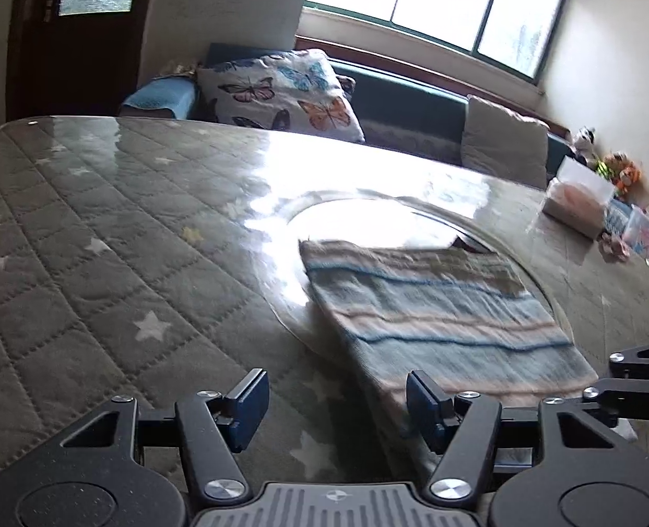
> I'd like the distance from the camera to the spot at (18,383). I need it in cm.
I'd estimate 15.1 centimeters.
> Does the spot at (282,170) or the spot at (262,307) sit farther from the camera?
The spot at (282,170).
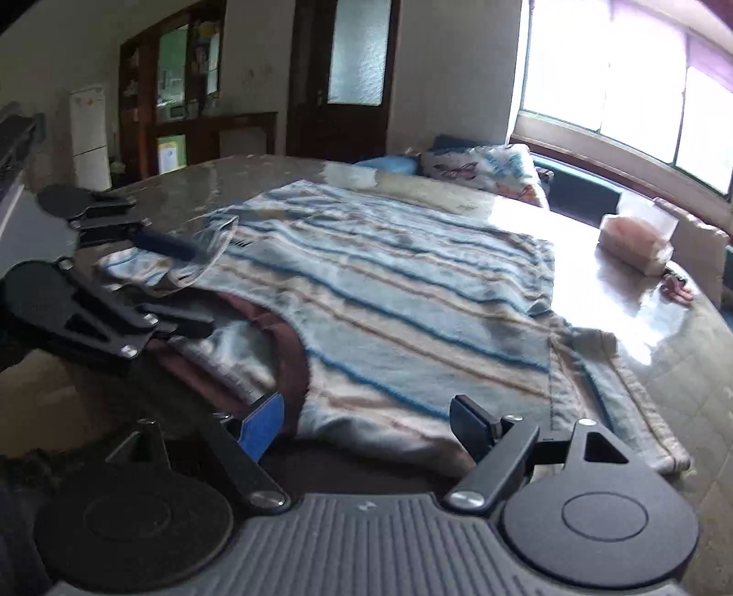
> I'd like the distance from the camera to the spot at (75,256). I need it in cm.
I'd estimate 30.5 centimeters.
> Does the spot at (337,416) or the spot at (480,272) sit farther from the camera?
The spot at (480,272).
